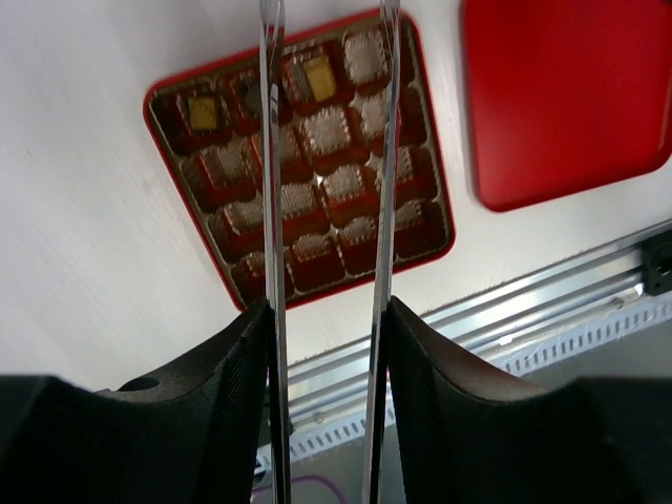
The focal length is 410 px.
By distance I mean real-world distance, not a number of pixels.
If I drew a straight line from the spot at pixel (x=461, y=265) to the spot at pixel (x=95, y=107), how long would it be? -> Straight line: 33.7 centimetres.
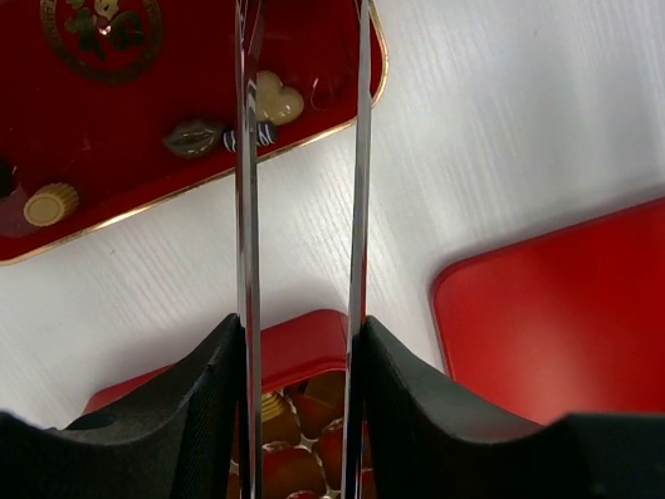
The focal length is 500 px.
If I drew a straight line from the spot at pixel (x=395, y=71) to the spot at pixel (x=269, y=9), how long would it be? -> Straight line: 6.9 centimetres.
